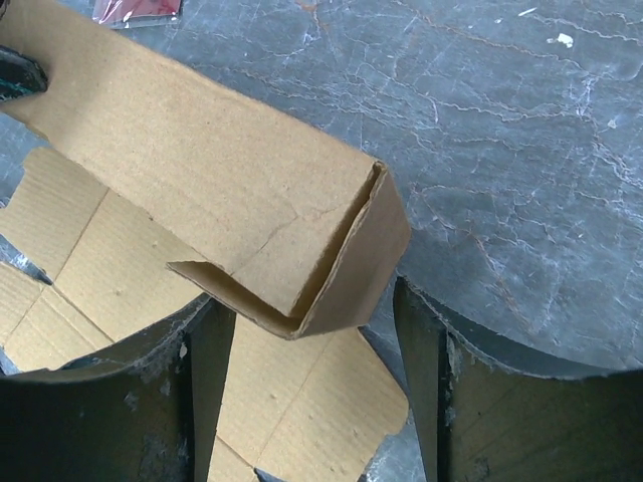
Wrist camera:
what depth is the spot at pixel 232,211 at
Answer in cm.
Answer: ~11.7 centimeters
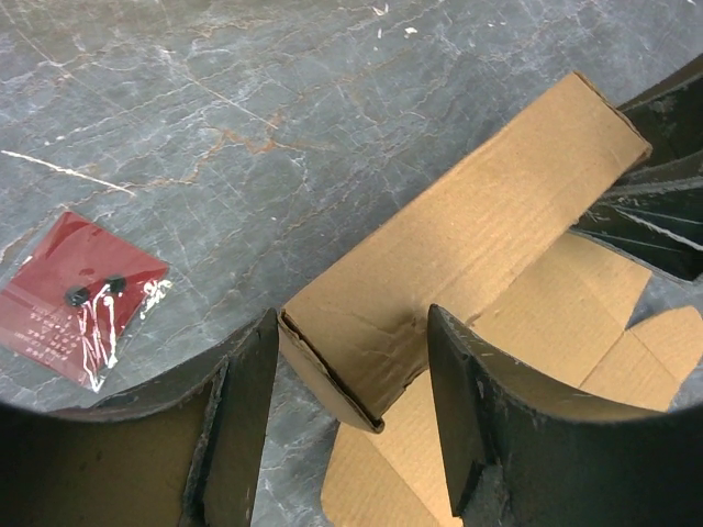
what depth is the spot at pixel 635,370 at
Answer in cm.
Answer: ~27.3 centimeters
